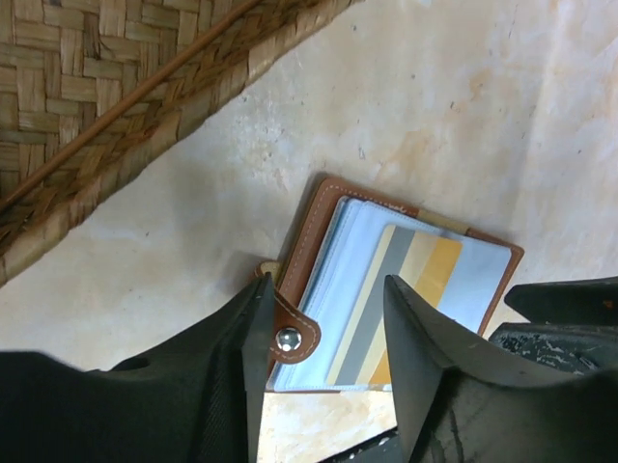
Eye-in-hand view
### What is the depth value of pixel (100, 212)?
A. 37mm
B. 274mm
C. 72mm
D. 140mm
D

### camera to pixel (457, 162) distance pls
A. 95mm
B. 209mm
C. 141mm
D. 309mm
B

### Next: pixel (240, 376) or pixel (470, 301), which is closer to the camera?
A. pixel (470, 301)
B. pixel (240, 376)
B

